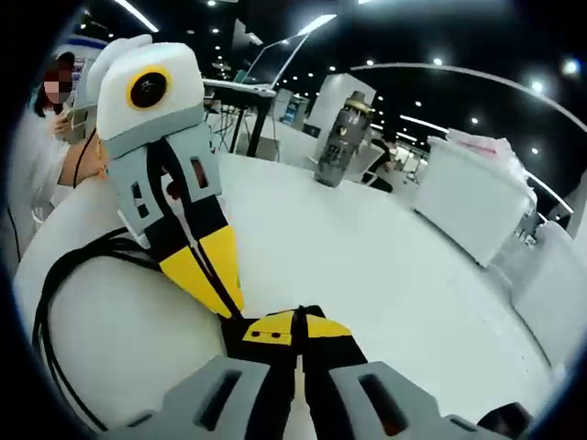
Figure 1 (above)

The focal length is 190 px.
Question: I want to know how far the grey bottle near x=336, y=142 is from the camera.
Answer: 1.4 feet

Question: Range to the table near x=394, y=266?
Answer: 0.8 feet

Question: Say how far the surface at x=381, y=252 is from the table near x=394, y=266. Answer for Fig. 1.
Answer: 0.1 feet

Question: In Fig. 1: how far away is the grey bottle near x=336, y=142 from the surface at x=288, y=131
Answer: 5.8 feet

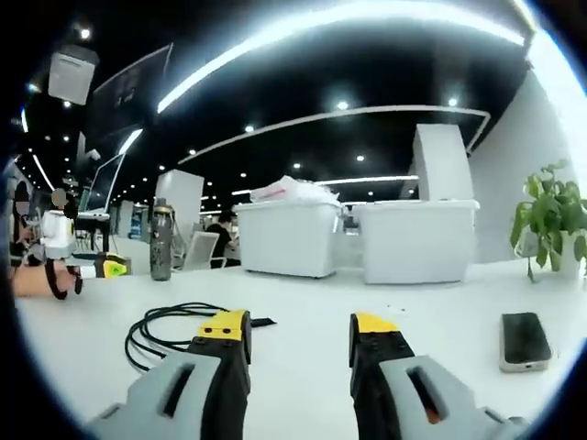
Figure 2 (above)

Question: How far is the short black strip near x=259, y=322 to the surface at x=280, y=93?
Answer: 10.0 feet

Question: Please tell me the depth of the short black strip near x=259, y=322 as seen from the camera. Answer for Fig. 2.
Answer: 0.9 feet

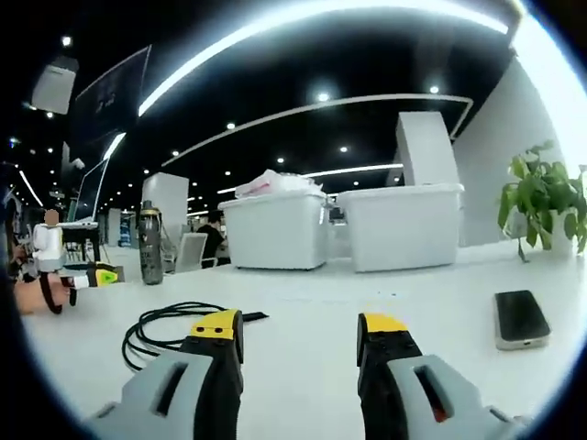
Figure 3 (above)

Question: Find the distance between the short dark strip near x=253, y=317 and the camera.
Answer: 0.9 feet

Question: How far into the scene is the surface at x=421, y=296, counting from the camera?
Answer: 0.9 feet

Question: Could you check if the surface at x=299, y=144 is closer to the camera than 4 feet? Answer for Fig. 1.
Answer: No

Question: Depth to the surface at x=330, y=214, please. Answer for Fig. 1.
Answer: 1.0 feet

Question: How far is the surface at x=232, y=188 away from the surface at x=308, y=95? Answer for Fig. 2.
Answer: 13.1 feet

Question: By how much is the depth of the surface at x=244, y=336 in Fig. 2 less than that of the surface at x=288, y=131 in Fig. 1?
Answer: 6.2 feet

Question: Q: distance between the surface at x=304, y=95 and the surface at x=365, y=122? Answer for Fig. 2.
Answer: 4.0 feet

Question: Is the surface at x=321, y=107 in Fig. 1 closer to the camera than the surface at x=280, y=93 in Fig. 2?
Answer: No

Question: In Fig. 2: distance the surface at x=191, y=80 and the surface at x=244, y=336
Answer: 8.4 feet

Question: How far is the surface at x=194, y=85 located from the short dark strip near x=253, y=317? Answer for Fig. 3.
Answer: 10.4 feet

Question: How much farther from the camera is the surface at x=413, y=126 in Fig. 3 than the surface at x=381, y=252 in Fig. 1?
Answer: 6.8 feet

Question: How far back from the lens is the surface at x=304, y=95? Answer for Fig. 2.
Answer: 8.2 feet

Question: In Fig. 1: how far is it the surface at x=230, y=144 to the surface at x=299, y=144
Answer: 2.5 feet

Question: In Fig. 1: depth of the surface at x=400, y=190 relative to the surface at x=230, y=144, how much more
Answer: 2.8 feet

